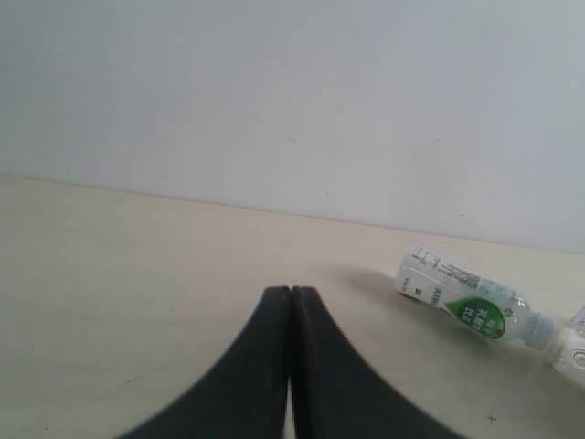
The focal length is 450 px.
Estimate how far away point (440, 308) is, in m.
0.545
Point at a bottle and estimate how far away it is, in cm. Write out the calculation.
Pixel: (484, 304)
Edges: (465, 323), (487, 279)
Apparent span = √((487 − 465)² + (323 − 279)²) = 49 px
Physical span ≈ 5.8 cm
Depth = focal length × physical span / apparent span = 450 × 5.8 / 49 = 53.3 cm
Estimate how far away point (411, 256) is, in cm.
55.5
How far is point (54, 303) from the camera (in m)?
0.425
